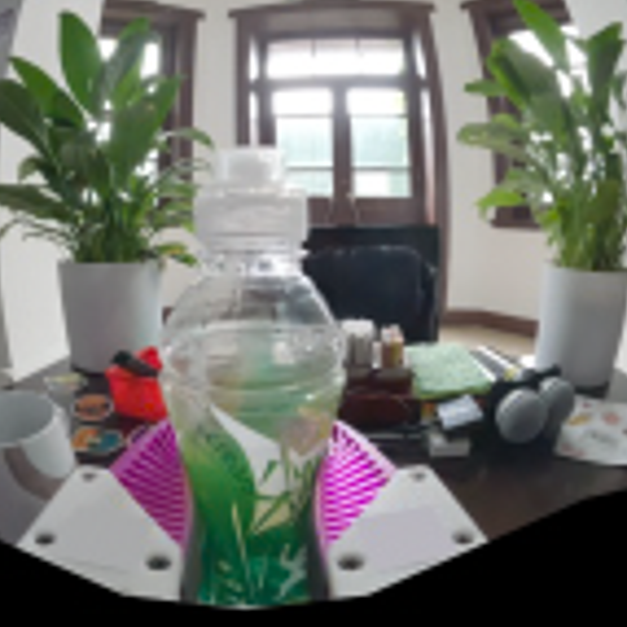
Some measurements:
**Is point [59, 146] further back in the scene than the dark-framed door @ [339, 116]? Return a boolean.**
False

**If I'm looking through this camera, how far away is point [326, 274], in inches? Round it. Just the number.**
37

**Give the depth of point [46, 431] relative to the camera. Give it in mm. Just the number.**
177

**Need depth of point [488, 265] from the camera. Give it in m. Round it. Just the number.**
3.16

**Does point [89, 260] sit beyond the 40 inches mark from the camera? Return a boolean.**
False

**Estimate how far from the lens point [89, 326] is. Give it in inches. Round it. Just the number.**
18

